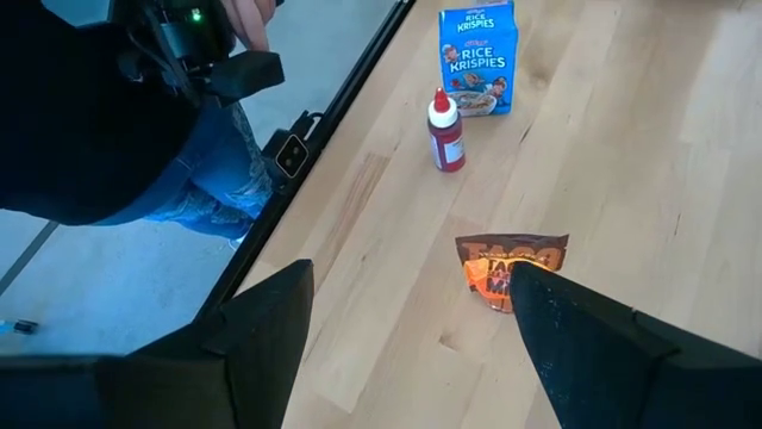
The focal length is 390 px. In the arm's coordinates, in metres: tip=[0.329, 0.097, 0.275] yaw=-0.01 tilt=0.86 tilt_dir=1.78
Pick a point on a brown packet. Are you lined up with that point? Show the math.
Brown packet: at (491, 252)
Going straight down, the gripper lands at: (468, 369)
Offset right in the picture ~ 0.029 m
Offset up in the picture ~ 0.076 m
Picture right, in the arm's axes = (cos(yaw), sin(yaw)) = (cos(-0.01), sin(-0.01)) = (1.000, -0.010)
Picture up, in the arm's axes = (-sin(yaw), cos(yaw)) = (0.010, 1.000)
Move = offset right * picture right + offset up * picture up = 0.029 * (1.000, -0.010) + 0.076 * (0.010, 1.000) = (0.030, 0.076) m
Target = tip + move = (0.329, 0.097) + (0.030, 0.076) = (0.359, 0.173) m
Distance to move = sqrt(0.030**2 + 0.076**2) = 0.082 m
Lined up (within 0.02 m)? 0.082 >= 0.02, so no
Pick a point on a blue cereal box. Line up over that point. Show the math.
Blue cereal box: at (478, 30)
Going straight down, the gripper lands at: (468, 369)
Offset right in the picture ~ 0.044 m
Offset up in the picture ~ 0.289 m
Picture right, in the arm's axes = (cos(yaw), sin(yaw)) = (cos(-0.01), sin(-0.01)) = (1.000, -0.010)
Picture up, in the arm's axes = (-sin(yaw), cos(yaw)) = (0.010, 1.000)
Move = offset right * picture right + offset up * picture up = 0.044 * (1.000, -0.010) + 0.289 * (0.010, 1.000) = (0.047, 0.289) m
Target = tip + move = (0.329, 0.097) + (0.047, 0.289) = (0.376, 0.386) m
Distance to move = sqrt(0.047**2 + 0.289**2) = 0.293 m
Already lined up (within 0.02 m)? 0.293 >= 0.02, so no
